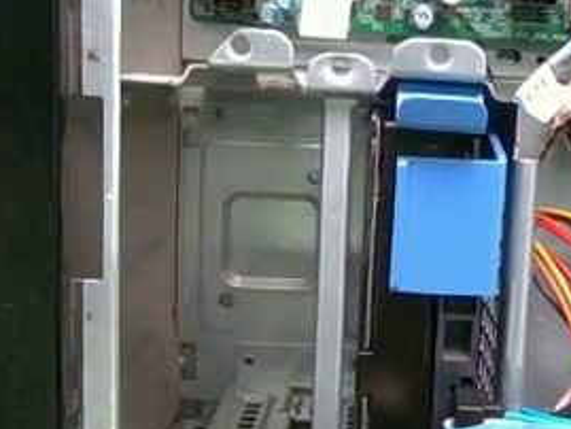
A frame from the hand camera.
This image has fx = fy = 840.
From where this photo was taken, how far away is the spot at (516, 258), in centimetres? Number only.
16
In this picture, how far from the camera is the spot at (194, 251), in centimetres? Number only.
32
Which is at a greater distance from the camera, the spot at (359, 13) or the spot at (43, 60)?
spot at (359, 13)
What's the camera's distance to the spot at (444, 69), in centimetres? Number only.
15
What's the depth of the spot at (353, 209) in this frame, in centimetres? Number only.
16
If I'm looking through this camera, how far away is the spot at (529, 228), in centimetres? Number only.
16
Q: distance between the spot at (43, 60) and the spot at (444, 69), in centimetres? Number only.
7
